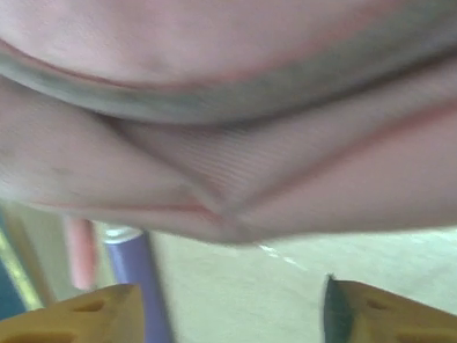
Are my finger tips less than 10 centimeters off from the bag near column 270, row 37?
yes
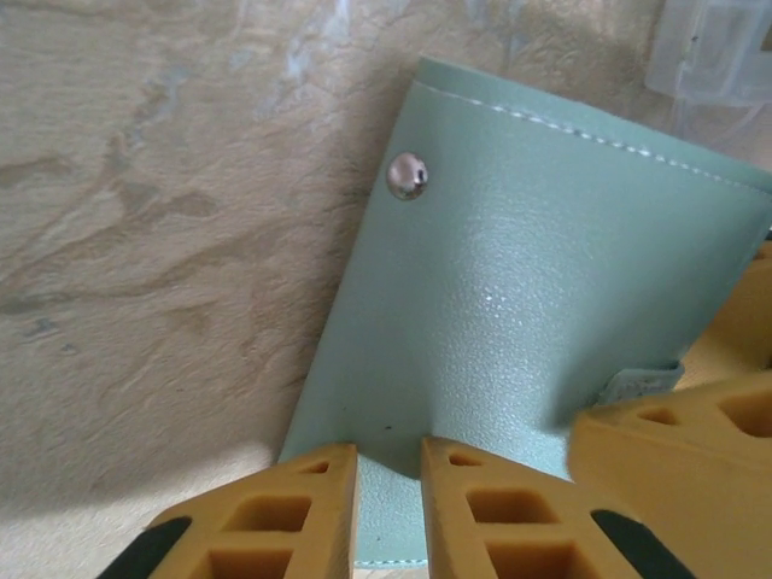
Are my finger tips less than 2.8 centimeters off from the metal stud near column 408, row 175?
no
